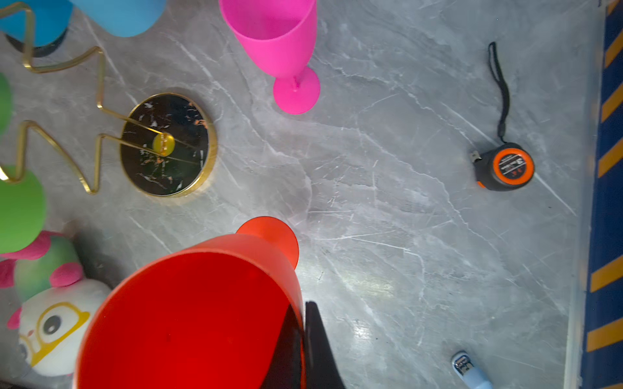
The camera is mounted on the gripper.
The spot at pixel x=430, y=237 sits 317 mm from the camera.
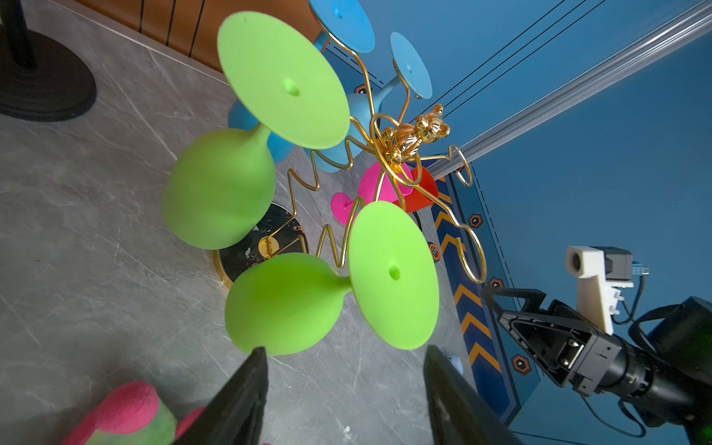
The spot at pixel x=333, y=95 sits 152 mm from the camera.
